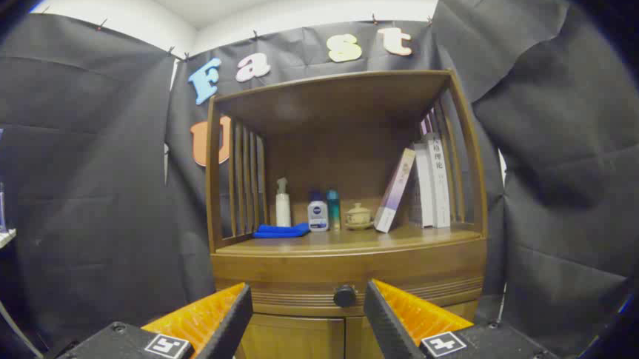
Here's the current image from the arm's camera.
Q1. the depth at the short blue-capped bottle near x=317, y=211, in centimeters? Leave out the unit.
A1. 71.8

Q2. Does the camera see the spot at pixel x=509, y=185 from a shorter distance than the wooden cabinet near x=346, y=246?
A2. No.

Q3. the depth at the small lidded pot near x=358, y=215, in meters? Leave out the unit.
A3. 0.660

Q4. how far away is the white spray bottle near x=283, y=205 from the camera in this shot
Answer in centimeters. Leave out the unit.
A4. 73.7

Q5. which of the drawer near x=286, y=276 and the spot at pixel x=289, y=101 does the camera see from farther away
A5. spot at pixel x=289, y=101

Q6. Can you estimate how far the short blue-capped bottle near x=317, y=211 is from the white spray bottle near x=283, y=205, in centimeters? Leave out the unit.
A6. 11.0

